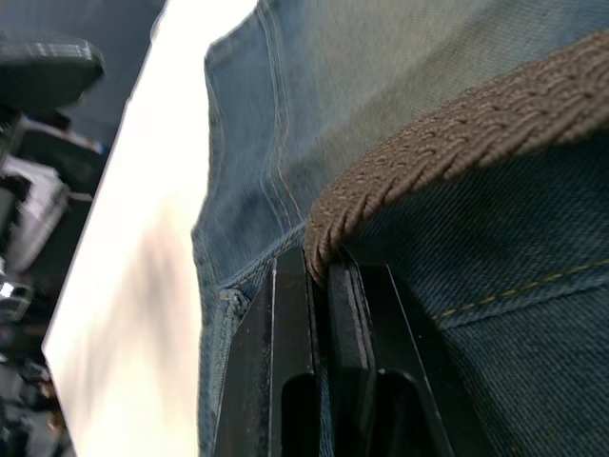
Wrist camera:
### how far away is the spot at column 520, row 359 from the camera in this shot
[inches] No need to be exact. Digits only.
3

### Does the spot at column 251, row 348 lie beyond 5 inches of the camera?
no

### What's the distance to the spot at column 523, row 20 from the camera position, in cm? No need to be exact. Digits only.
10

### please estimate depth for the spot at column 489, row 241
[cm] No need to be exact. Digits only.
8

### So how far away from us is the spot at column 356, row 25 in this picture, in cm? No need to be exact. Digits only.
16

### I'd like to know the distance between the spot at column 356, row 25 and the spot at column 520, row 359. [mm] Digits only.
143

